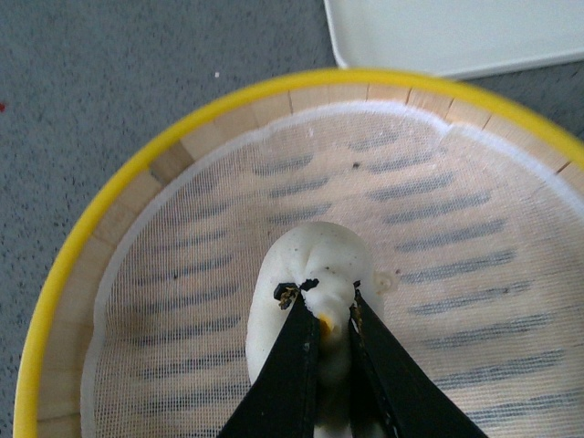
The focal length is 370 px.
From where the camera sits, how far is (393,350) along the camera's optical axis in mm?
71

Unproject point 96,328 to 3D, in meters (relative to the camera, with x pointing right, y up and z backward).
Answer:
(-0.079, -0.042, -0.146)

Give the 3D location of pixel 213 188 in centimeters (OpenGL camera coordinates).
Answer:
(-3.7, 1.7, -17.5)

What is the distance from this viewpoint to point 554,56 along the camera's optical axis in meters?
0.20

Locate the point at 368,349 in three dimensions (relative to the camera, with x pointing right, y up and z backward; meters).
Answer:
(0.015, -0.025, -0.072)

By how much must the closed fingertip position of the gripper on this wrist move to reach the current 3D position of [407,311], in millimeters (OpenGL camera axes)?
(38, -14, -46)

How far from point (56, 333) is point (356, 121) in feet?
0.49

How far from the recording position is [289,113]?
164 mm

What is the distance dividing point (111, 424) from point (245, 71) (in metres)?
0.21

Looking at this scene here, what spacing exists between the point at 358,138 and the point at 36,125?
22.4cm

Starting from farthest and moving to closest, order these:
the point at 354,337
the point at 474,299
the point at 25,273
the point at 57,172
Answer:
the point at 57,172 → the point at 25,273 → the point at 474,299 → the point at 354,337

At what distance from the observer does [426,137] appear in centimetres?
16.1

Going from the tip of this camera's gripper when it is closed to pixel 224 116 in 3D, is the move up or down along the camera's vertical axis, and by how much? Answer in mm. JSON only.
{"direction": "up", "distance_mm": 67}

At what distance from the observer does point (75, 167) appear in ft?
0.76

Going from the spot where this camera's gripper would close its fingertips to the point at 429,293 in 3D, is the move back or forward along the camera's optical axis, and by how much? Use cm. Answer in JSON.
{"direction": "forward", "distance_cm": 4.7}

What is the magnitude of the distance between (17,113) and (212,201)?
0.19m

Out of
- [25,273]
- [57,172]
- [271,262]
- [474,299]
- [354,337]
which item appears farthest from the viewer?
[57,172]

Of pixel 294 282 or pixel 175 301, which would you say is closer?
pixel 294 282

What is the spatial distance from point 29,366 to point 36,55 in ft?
0.85

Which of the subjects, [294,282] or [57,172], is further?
[57,172]

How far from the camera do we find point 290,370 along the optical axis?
66 millimetres

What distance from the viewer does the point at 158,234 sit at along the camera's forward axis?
6.59 inches

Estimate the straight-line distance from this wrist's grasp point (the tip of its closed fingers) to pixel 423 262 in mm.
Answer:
71

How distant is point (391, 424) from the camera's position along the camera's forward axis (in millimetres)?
62

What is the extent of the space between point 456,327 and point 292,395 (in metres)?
0.10

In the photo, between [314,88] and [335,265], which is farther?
[314,88]

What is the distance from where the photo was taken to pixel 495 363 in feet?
0.45
